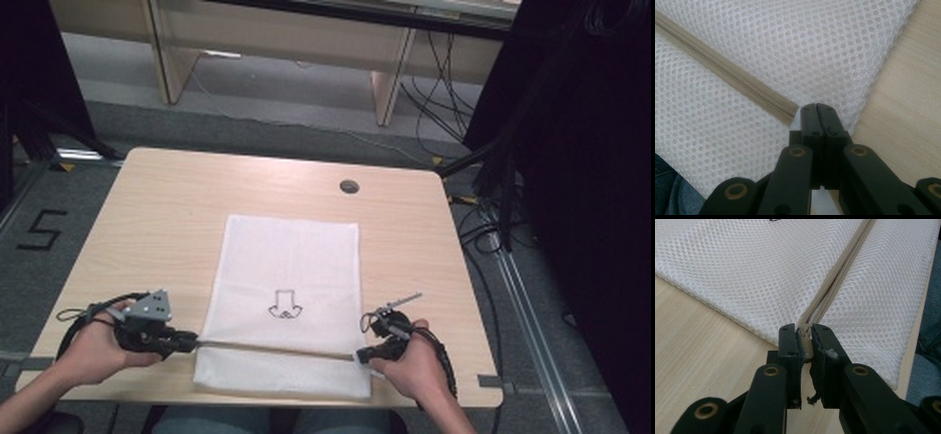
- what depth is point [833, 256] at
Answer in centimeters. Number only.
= 18.0
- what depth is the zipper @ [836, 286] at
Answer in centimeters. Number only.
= 16.6
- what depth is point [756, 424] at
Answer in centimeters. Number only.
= 4.8
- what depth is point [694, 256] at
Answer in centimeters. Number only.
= 16.4
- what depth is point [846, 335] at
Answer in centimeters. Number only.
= 14.3
